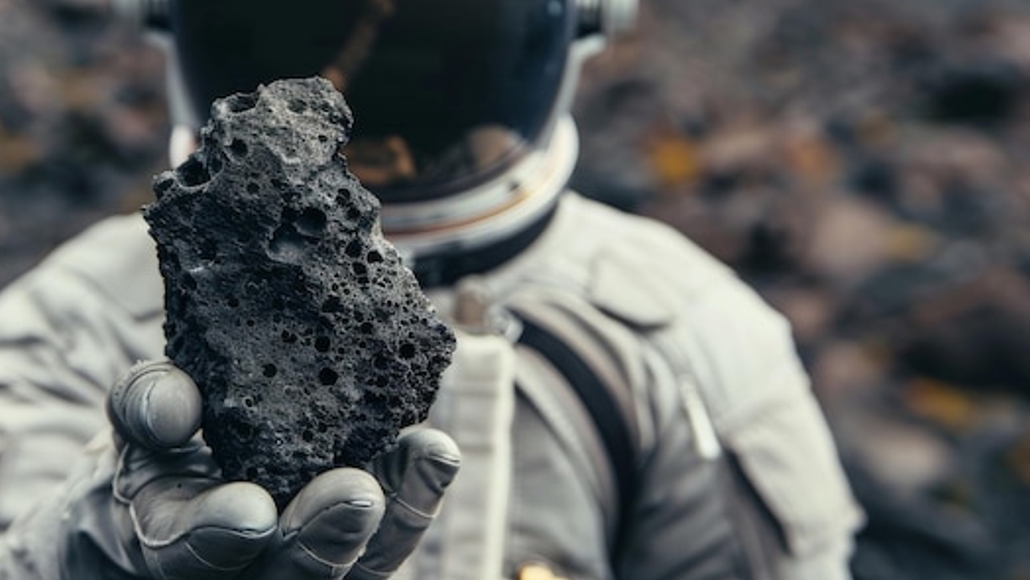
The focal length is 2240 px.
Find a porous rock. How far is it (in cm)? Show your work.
Location: (289, 293)
Opposite edges: (242, 97), (333, 466)
Apparent span = √((333 − 242)² + (466 − 97)²) = 380 px
Actual span ≈ 16.2 cm
Distance from the camera = focal length × actual span ÷ apparent span = 2240 × 16.2 ÷ 380 = 95.5 cm
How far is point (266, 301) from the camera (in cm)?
95.5
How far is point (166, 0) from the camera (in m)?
1.35
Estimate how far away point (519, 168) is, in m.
1.31
